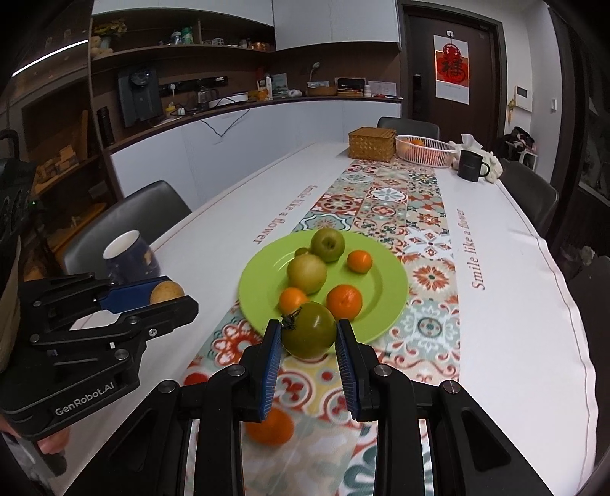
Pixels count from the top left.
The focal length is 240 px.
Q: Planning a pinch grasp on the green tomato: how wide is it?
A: 2.6 centimeters.
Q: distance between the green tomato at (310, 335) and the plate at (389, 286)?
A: 20.7 centimeters.
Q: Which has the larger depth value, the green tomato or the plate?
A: The plate.
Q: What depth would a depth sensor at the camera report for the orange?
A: 14.9 centimeters.
